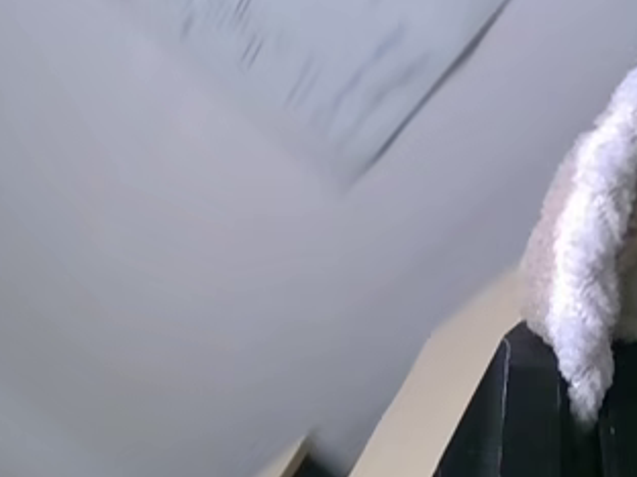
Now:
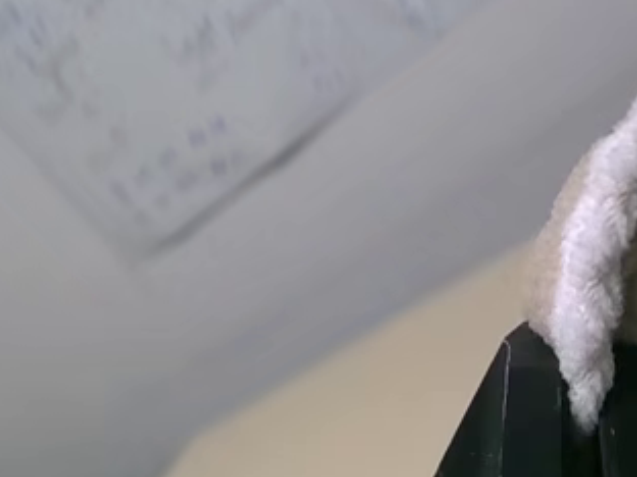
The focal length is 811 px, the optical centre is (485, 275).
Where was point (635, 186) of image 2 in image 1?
moved
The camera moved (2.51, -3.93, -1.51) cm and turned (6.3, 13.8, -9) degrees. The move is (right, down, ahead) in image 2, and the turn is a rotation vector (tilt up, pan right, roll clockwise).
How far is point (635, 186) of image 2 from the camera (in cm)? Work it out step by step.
In image 1: it moved, so can't triangulate
Estimated depth ≈ 10.5 cm
